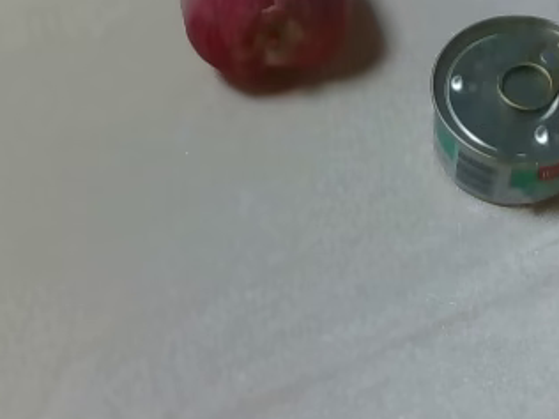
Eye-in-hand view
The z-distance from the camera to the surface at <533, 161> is 38.5 centimetres.
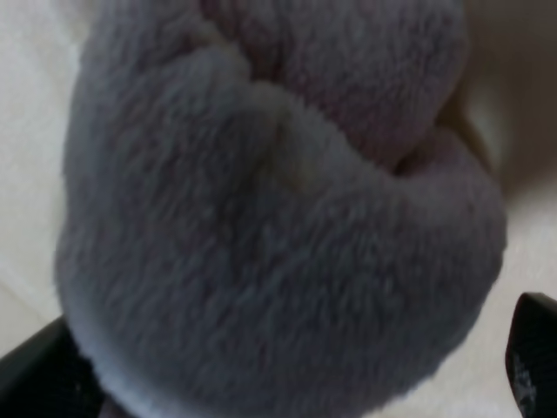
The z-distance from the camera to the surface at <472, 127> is 14.5 centimetres.
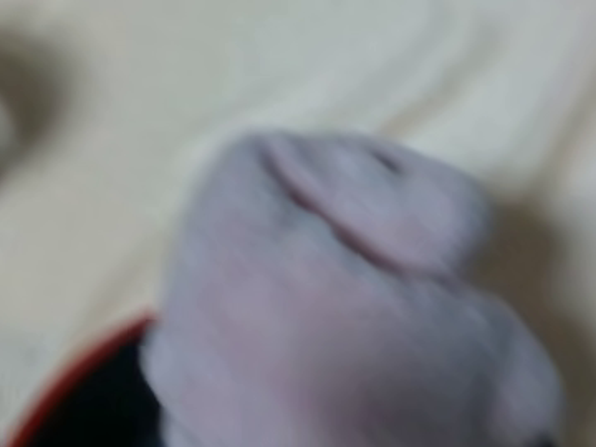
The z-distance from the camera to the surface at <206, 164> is 43.9 centimetres.
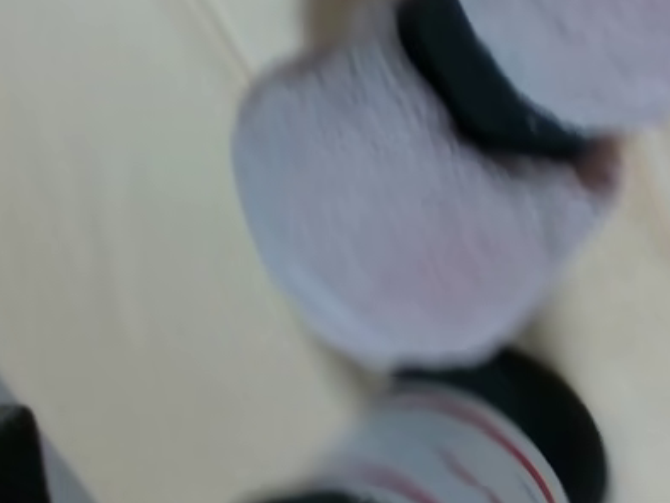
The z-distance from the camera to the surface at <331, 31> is 33.5 centimetres.
